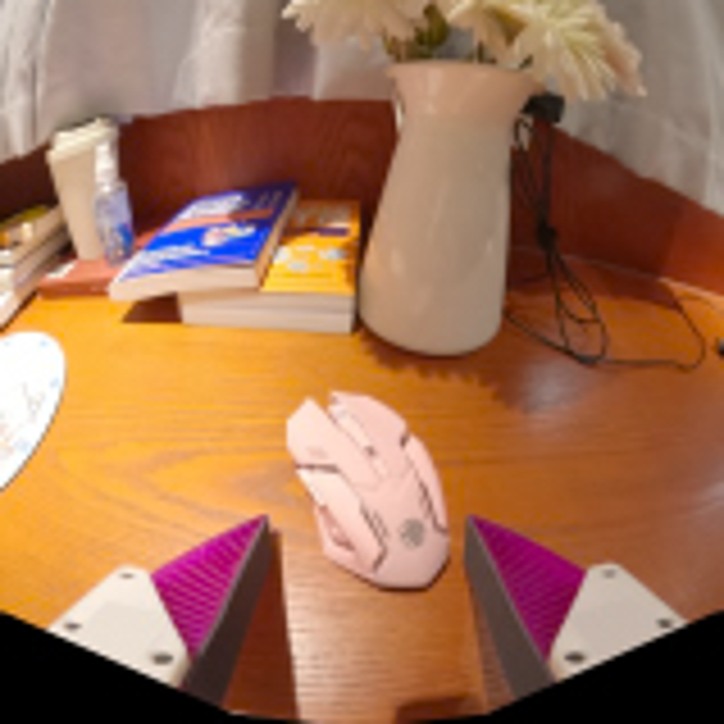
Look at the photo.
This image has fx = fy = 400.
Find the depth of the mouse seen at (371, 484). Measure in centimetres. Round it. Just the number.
18
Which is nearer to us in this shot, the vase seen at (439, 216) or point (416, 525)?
point (416, 525)
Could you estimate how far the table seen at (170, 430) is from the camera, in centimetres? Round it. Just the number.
24
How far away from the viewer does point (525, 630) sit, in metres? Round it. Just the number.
0.07
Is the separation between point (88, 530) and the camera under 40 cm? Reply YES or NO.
YES
